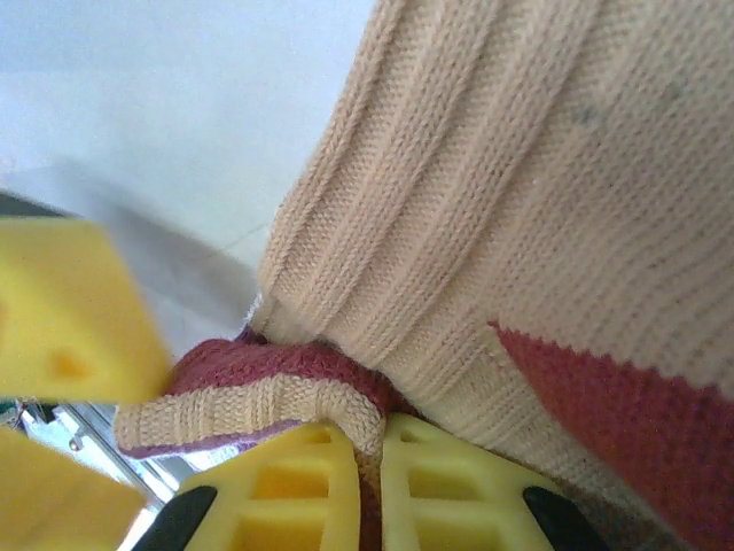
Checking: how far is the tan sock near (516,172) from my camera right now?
0.058 m
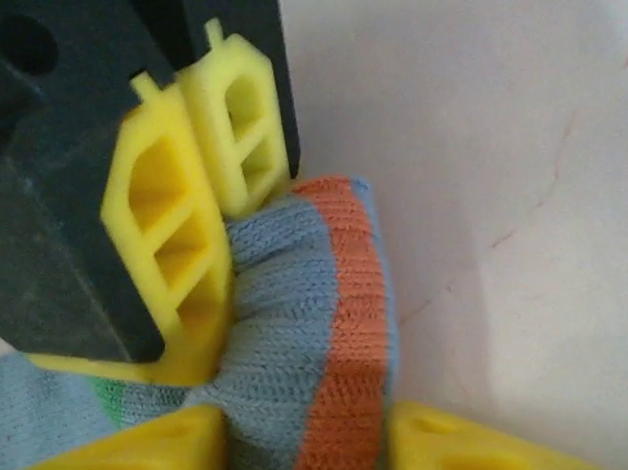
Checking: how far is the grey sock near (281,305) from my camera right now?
0.085 m
